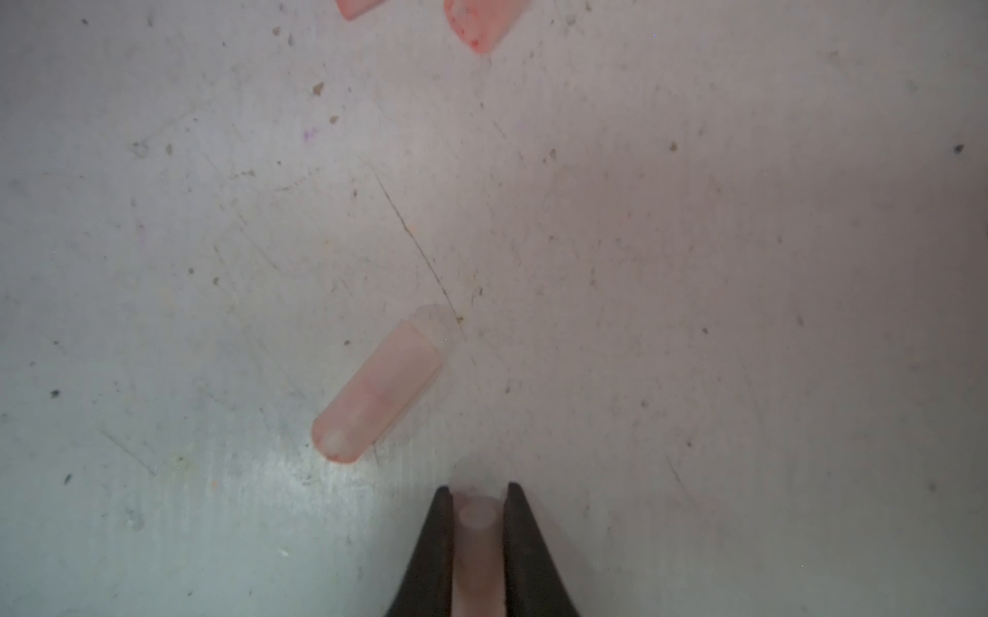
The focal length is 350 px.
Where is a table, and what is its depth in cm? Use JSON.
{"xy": [695, 268], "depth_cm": 9.8}
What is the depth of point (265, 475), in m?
0.099
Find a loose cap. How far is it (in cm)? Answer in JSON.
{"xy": [380, 384], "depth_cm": 9.5}
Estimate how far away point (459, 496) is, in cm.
9.9
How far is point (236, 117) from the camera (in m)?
0.100
